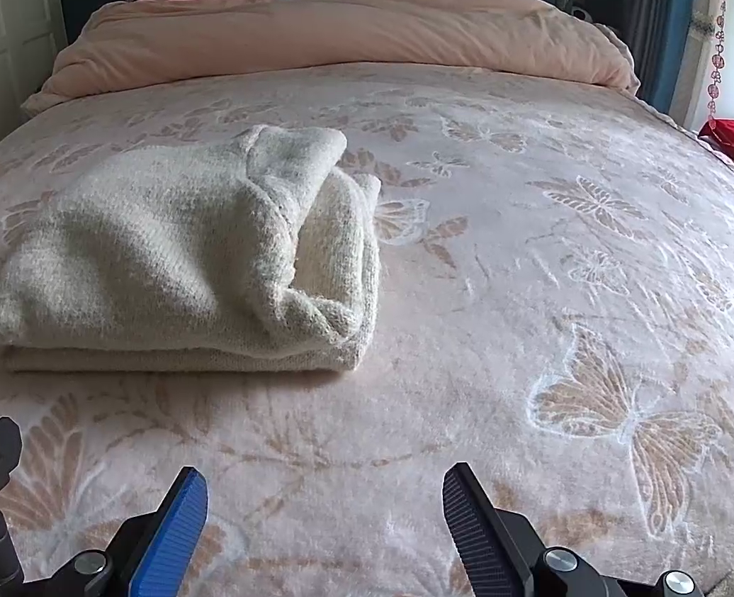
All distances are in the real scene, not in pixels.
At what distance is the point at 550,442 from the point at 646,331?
13.8 cm

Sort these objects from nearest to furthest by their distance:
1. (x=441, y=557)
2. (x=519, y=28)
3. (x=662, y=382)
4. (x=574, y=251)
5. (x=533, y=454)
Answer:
(x=441, y=557), (x=533, y=454), (x=662, y=382), (x=574, y=251), (x=519, y=28)

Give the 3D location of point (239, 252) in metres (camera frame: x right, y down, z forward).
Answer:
(-0.062, -0.023, 0.207)

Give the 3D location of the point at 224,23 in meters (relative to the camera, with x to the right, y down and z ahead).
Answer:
(-0.294, -0.637, 0.812)

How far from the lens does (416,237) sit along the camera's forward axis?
0.326 meters

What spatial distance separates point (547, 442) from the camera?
192mm

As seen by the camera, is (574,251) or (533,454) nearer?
(533,454)

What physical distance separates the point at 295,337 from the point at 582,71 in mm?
1372

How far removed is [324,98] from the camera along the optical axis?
0.643 metres

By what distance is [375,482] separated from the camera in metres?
0.173

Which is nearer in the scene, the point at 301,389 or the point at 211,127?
the point at 301,389

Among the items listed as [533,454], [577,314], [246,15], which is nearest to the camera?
[533,454]

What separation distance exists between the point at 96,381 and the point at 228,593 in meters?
0.138

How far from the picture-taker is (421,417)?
0.200 m

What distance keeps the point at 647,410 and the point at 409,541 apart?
16.0 cm

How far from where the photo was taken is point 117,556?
0.212ft

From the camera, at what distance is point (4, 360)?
0.637ft

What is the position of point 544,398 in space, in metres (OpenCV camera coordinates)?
(0.094, 0.049, 0.213)

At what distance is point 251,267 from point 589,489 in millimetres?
188

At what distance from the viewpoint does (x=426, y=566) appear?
145 mm

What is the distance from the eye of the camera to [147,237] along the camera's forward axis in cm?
20.7

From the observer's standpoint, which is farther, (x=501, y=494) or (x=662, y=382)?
(x=662, y=382)

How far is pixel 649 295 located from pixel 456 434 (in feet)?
0.733
